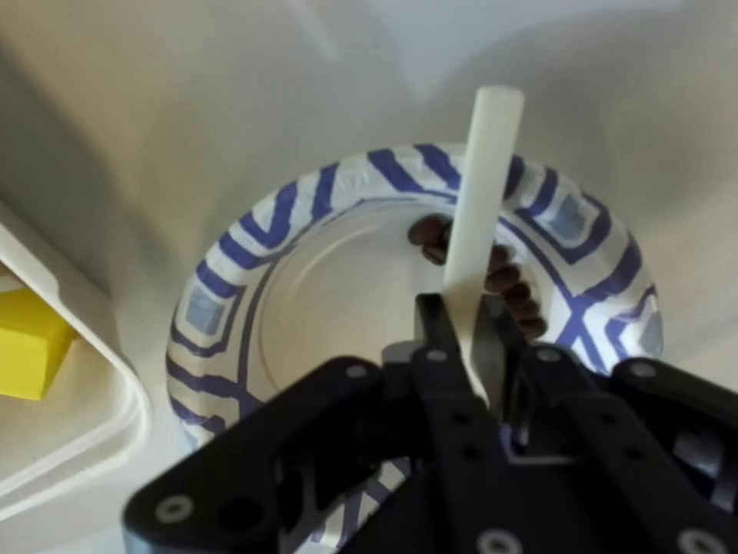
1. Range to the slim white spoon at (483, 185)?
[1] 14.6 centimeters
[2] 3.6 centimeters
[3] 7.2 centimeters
1
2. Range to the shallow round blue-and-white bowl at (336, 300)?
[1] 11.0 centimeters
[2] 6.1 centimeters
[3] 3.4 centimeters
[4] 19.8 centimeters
4
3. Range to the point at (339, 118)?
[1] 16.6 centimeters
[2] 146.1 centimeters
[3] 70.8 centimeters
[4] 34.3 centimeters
1
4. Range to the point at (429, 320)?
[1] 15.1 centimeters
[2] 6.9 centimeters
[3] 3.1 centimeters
1
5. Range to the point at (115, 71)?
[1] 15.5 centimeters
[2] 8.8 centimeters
1
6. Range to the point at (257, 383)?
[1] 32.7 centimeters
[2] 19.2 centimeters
2
